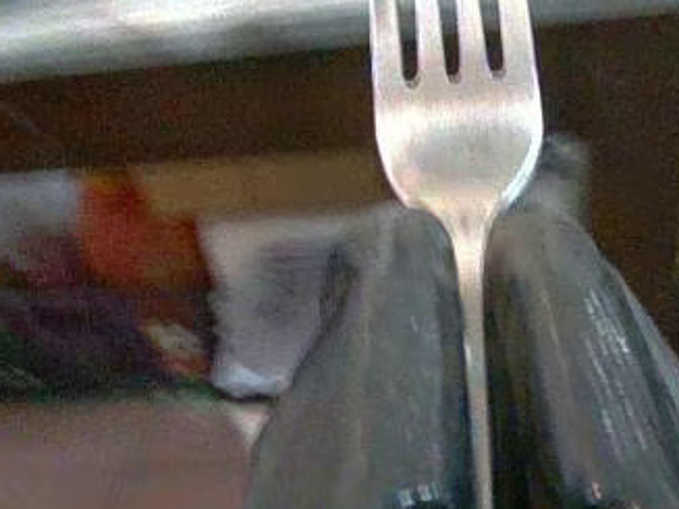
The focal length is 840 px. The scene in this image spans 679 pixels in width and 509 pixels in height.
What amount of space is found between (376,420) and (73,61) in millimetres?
401

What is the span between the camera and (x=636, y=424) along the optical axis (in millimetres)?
61

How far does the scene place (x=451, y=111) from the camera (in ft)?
0.38

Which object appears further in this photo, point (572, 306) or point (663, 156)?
point (663, 156)

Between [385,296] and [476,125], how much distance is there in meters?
0.05

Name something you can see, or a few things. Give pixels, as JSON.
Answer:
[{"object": "fork", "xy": [451, 46]}]

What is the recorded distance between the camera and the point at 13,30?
0.44 metres

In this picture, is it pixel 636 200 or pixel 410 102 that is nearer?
pixel 410 102

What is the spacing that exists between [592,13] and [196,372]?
0.94 m

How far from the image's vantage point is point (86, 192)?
1.09 meters

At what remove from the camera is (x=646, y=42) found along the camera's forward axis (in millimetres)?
388

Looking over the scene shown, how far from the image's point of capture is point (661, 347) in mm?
70

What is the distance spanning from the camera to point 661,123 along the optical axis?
42.0cm

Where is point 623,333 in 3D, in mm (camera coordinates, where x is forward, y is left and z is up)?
(68, -23, -6)

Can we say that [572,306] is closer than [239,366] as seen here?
Yes

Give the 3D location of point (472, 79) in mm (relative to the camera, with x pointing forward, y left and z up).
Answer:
(117, -19, 25)

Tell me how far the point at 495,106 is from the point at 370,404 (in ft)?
0.20

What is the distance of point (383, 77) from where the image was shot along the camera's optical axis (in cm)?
12.2
